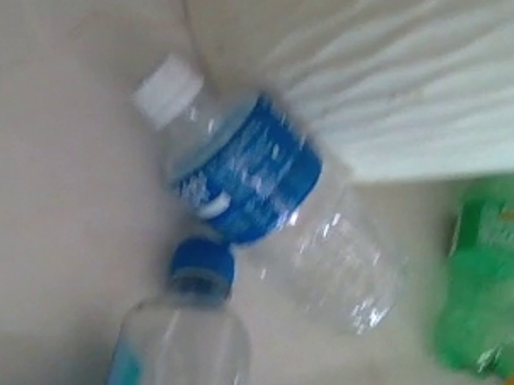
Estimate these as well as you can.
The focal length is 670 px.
[request] Which side should I shove the green bottle at (509, 231) from, left or right, so it slides out of the frame across the more distant side edge?
[reply] right
[request] If a robot asked for the item further left, in the camera's view, chose wrongly, which did it take, the white cap at (167, 92) or the green bottle at (509, 231)?
[reply] the green bottle
